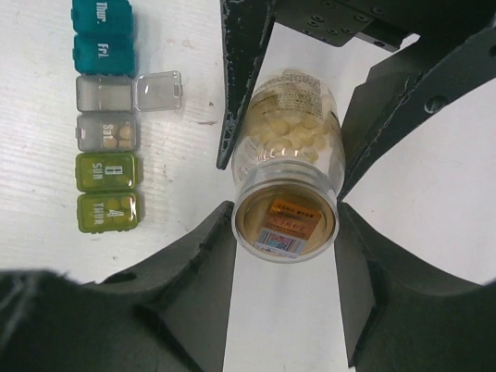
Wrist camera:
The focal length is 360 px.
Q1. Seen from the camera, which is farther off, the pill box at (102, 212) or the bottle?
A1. the pill box

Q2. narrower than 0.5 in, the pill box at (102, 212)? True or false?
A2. false

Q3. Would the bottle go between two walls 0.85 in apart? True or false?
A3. false

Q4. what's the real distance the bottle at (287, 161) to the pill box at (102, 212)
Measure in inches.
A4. 7.4 in

